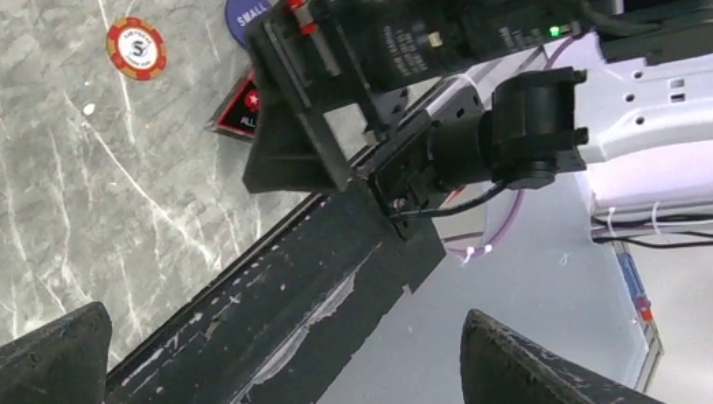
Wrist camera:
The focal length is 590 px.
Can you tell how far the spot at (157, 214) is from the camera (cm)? Depth: 36.9cm.
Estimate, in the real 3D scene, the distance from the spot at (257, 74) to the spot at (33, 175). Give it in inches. Roughly 5.5in.
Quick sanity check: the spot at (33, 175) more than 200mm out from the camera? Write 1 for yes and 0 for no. 1
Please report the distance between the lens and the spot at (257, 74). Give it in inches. About 12.1in from the camera.
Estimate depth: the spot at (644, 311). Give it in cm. Approximately 91.3cm.
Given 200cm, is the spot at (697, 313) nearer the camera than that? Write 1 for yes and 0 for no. 1
